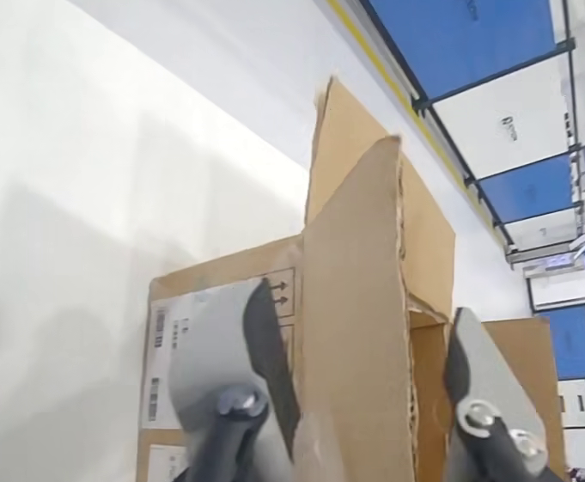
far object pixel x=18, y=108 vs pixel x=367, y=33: pixel x=367, y=33
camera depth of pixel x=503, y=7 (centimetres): 239.8
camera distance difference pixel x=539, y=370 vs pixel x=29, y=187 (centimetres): 9.7
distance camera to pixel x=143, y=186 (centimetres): 39.5
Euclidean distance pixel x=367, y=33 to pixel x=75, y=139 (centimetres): 269.6
